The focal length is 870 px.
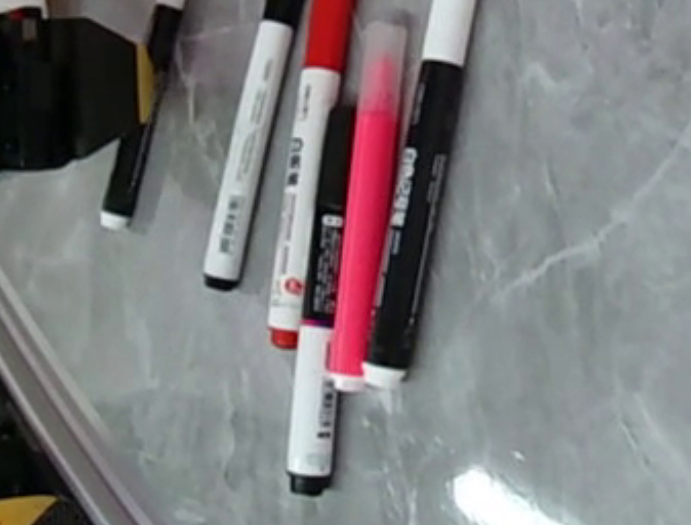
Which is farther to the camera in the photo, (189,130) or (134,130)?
(189,130)

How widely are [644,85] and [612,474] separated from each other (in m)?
0.121

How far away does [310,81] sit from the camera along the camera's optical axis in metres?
0.331

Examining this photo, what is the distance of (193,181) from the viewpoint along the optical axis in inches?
15.70

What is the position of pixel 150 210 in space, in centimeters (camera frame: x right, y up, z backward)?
(-9.6, 2.4, -41.9)

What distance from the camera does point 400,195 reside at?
296 millimetres

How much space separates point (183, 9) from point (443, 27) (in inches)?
7.07

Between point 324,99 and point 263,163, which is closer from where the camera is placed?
point 324,99

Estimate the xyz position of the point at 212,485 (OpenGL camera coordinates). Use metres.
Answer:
(-0.060, -0.099, -0.372)

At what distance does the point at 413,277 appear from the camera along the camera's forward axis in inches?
11.67

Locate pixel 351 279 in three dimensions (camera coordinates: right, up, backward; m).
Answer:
(0.002, -0.006, -0.307)

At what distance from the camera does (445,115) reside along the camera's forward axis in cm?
29.5

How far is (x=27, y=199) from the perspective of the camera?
0.516 m

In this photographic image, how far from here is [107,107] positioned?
0.367 meters

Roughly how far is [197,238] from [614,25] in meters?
0.211

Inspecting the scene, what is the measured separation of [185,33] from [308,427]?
211mm

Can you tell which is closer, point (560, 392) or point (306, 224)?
point (560, 392)

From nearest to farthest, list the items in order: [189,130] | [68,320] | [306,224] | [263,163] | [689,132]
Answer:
[689,132]
[306,224]
[263,163]
[189,130]
[68,320]

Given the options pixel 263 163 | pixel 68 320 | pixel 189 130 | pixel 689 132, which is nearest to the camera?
pixel 689 132

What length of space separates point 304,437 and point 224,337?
0.246 feet

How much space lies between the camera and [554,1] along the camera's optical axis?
0.277 metres

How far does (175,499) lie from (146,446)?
0.033 metres

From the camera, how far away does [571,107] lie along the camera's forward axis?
0.271 m
